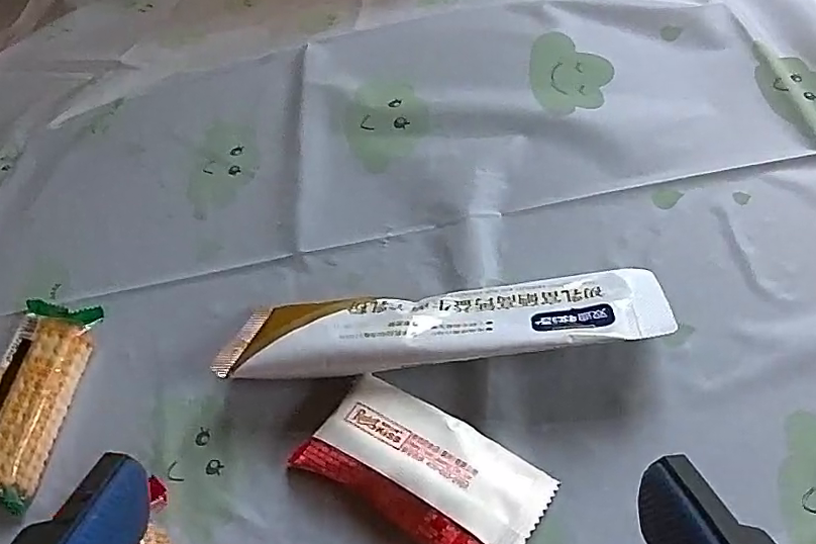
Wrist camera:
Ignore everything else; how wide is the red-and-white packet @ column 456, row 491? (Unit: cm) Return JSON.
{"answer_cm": 4.1}
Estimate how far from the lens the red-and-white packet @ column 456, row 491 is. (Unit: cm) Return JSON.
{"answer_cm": 18.8}
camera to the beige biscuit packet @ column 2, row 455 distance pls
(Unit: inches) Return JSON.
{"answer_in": 9.2}
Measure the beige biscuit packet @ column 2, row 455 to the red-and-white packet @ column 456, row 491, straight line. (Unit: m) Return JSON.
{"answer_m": 0.204}
